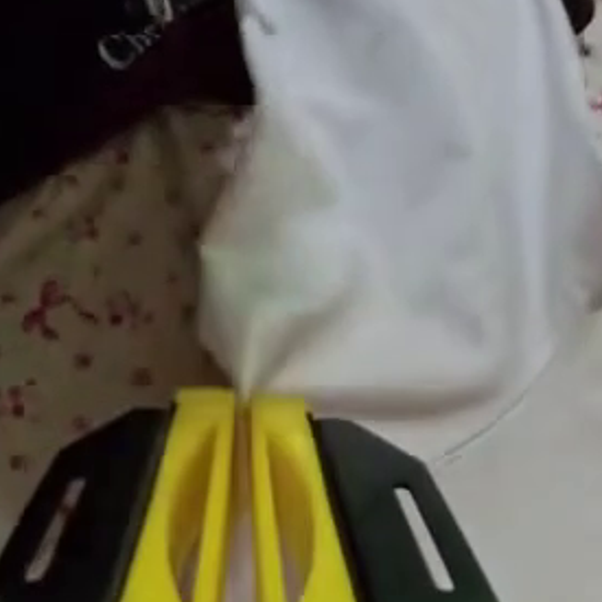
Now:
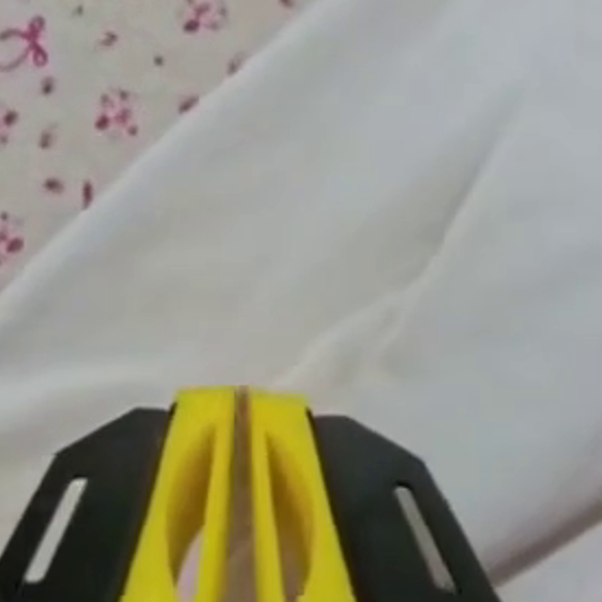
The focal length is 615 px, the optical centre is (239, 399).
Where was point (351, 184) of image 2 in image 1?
out of view
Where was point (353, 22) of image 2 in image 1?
out of view
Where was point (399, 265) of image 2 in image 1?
out of view
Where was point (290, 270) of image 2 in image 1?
out of view
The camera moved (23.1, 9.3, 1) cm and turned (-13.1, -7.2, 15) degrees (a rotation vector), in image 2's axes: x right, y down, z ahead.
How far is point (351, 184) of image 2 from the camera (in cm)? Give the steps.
Match in image 1: out of view, so can't triangulate
Estimated depth ≈ 19.6 cm
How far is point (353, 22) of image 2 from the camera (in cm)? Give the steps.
Match in image 1: out of view, so can't triangulate
Estimated depth ≈ 19.9 cm
